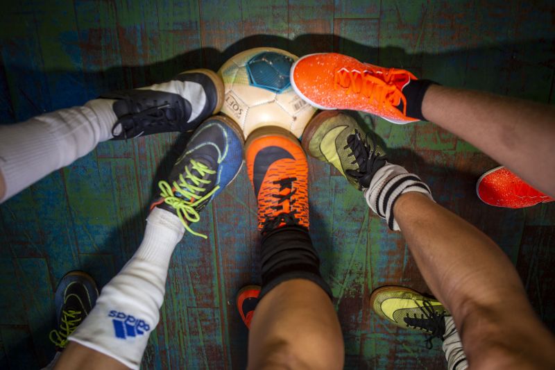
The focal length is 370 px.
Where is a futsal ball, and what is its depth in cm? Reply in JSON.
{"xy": [263, 91], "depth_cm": 71.4}
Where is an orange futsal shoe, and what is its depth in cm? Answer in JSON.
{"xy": [352, 86], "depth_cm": 68.7}
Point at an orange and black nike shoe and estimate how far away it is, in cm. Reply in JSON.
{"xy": [278, 178], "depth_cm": 70.9}
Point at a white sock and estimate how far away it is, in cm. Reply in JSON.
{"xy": [134, 296], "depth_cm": 58.3}
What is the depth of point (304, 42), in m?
0.77
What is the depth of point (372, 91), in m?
0.67
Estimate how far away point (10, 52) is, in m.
0.78
